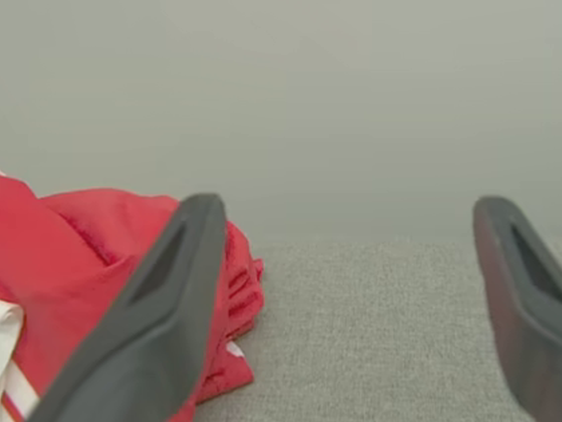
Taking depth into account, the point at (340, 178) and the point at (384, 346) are 41.8 centimetres apart.
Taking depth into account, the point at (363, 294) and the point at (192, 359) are 30.8 centimetres apart.
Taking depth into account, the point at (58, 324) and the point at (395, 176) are 51.3 centimetres apart.
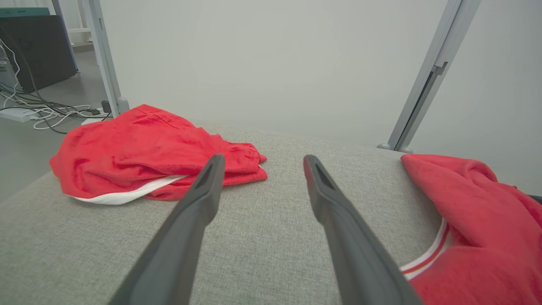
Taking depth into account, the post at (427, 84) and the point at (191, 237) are 70.3 centimetres apart.
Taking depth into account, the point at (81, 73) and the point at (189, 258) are 232.9 centimetres apart.
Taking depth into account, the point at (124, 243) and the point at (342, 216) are 20.0 centimetres apart.
